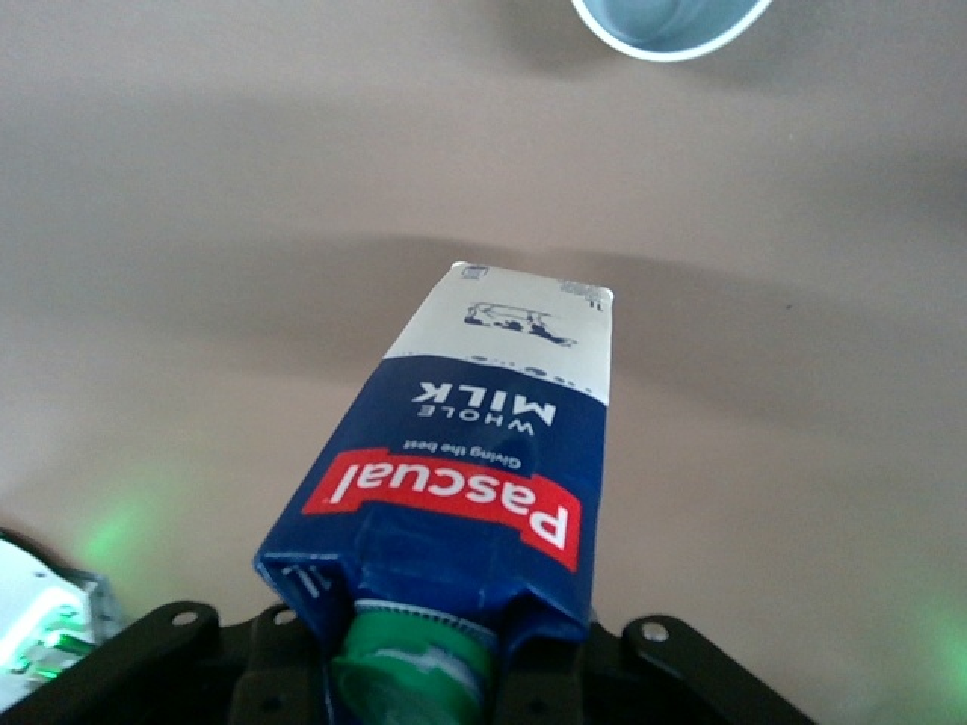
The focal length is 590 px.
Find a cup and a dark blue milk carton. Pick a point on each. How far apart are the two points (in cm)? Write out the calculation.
Cup: pixel (645, 33), depth: about 29.2 cm
Dark blue milk carton: pixel (431, 547), depth: about 10.0 cm
Gap in the image plane: about 21.8 cm
Depth gap = 29.2 - 10.0 = 19.2 cm
Total distance = sqrt(gap in the image plane^2 + depth gap^2) = sqrt(21.8^2 + 19.2^2) = 29.0 cm
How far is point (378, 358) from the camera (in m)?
0.41
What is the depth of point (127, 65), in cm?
33.2
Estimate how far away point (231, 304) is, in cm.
40.2
